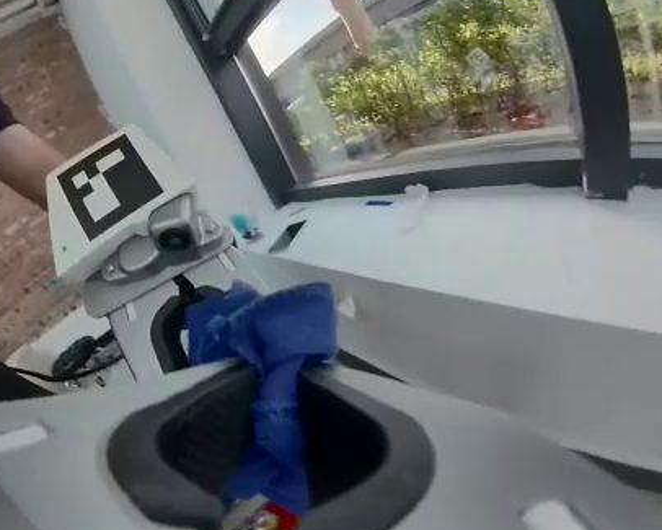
Operator: How far away from the viewer does pixel (108, 333) sit? Use millimeters. Digits only.
Robot: 1295
Operator: Tell me the distance from the viewpoint to the cloth at (271, 362). Use millimeters. Digits only.
Robot: 100
Operator: Has pixel (437, 149) got more than 1400 mm of space between it and the camera? (Y/N)
Robot: N
Operator: Estimate the true distance between pixel (108, 333) and the cloth at (271, 362). Use millimeters. Digits only.
Robot: 1996
Operator: closer to camera: pixel (377, 344) or pixel (142, 325)?
Robot: pixel (142, 325)
